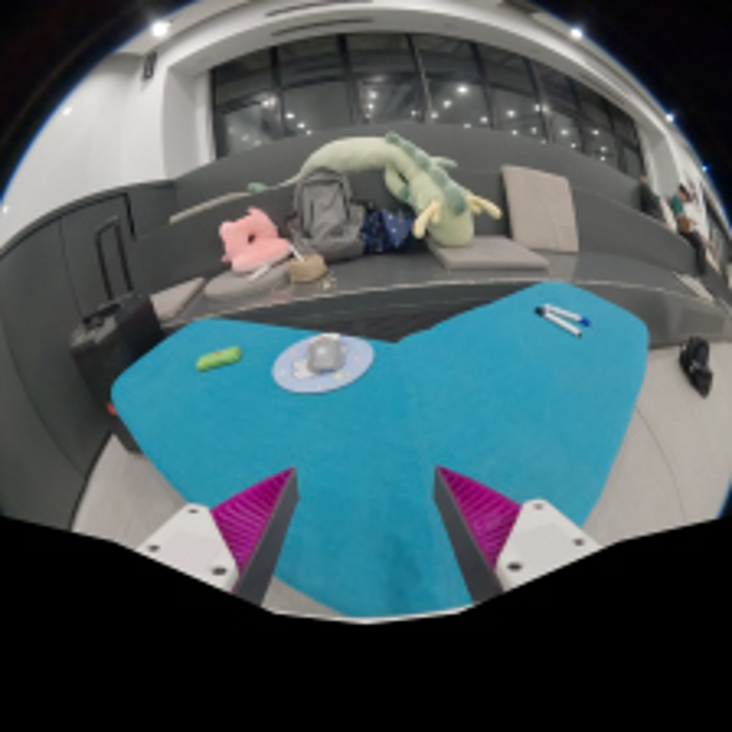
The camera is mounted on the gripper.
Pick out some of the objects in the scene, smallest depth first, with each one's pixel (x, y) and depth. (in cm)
- light blue plate: [357, 361], 54.8 cm
- green cylindrical object: [223, 357], 58.9 cm
- green dragon plush toy: [442, 207], 95.7 cm
- beige cushion: [227, 285], 104.2 cm
- beige cushion: [168, 302], 104.2 cm
- beige cushion: [485, 249], 106.2 cm
- gray backpack: [325, 220], 110.7 cm
- beige cushion: [540, 204], 111.9 cm
- dark blue bag: [383, 230], 115.6 cm
- pink plush toy: [253, 243], 120.3 cm

